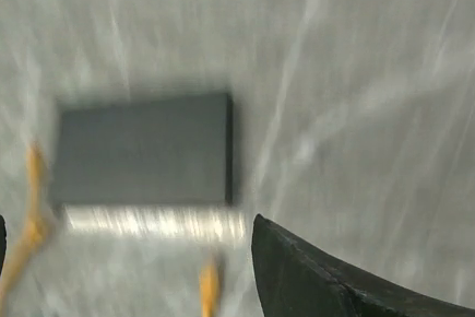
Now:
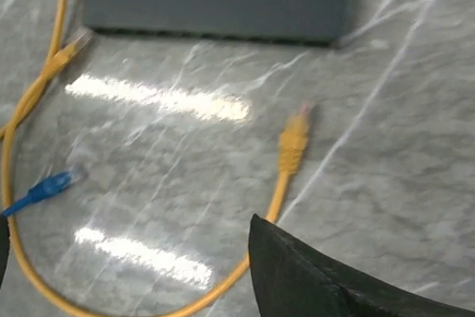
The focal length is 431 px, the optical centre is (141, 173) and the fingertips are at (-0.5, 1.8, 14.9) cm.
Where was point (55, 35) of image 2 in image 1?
[31, 218]
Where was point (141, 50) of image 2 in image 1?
[94, 225]
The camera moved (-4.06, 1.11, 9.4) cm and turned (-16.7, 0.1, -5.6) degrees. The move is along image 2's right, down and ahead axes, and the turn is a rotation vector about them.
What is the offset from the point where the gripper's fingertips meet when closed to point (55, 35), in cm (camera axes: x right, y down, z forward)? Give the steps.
Same point in image 1: (31, 218)
Lens distortion: small
With the camera's turn undone = (31, 218) rotated by (16.7, -0.1, 5.6) degrees = (31, 80)
Shift in y = 80 - 35 = 45 px
Pixels from centre = 80 - 173 = -93 px
Depth = (focal length * move down - pixels from centre * move ahead) / shift = (431 * 1.11 - (-93) * 9.4) / 45 = (478.41 - (-874.2)) / 45 = 1352.61 / 45 = 30.1 cm
Right of the camera = (x - centre x) * depth / focal length = (55 - 141) * 30.1 / 431 = -6.0 cm
Down from the camera = (y - centre y) * depth / focal length = (35 - 173) * 30.1 / 431 = -9.6 cm
Offset = (right, down, depth) - fingertips = (-6.0, -9.6, 30.1) - (-0.5, 1.8, 14.9) = (-5.5, -11.4, 15.2) cm
Between the fingers? no
